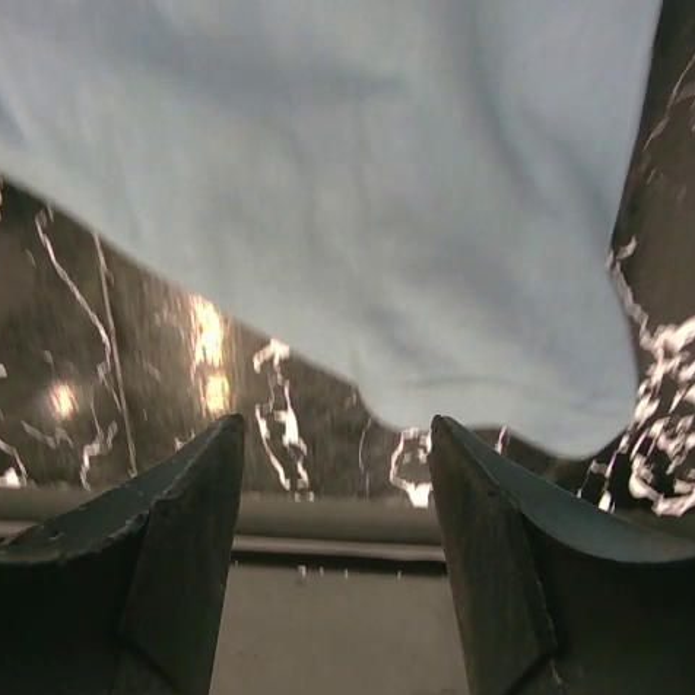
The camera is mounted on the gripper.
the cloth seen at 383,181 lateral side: right
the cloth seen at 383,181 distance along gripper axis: 0.096 meters
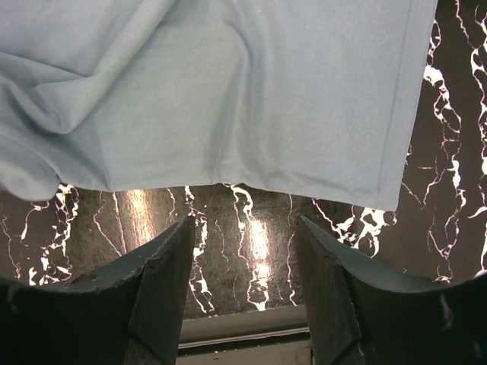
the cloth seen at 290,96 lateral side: right
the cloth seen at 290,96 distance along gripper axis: 0.175 meters
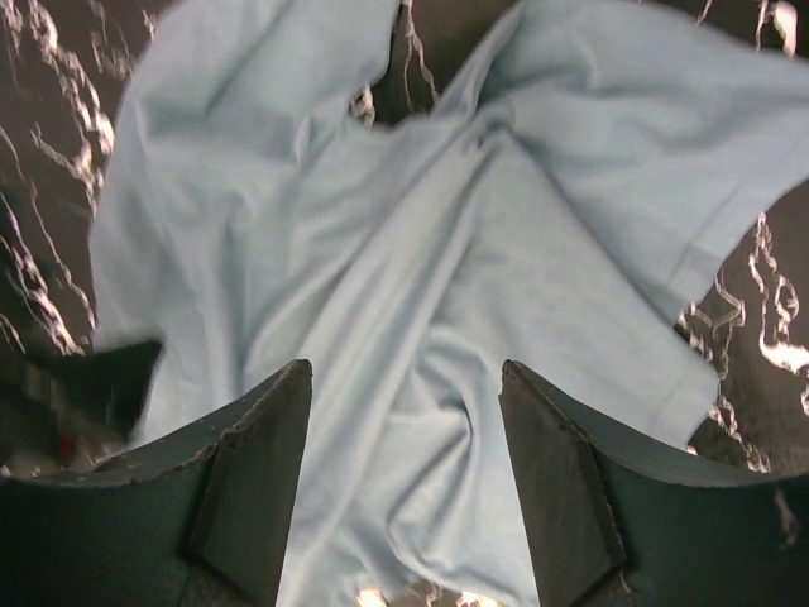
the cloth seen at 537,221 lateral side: right
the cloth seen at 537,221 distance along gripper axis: 0.164 meters
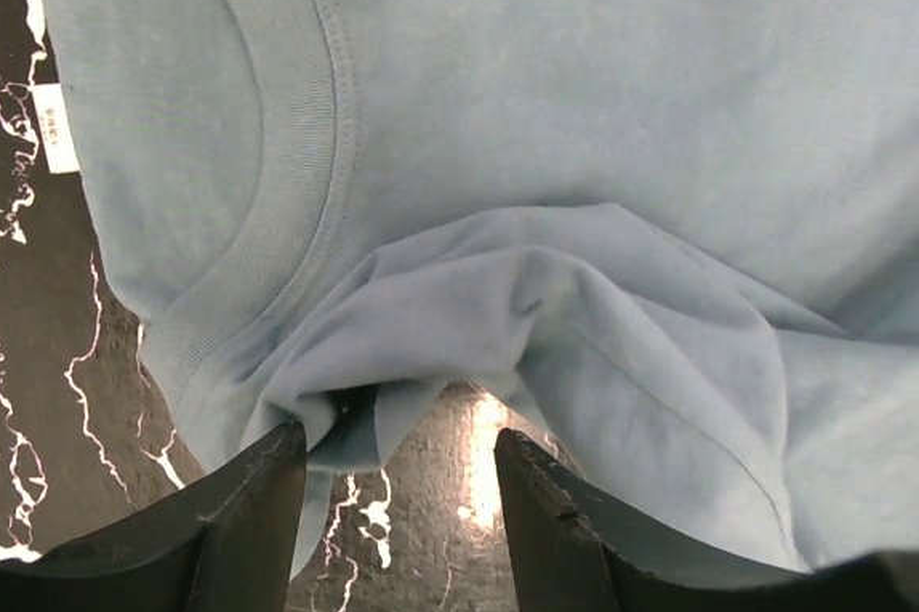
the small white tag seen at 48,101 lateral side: left
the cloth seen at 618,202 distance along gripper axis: 0.082 meters
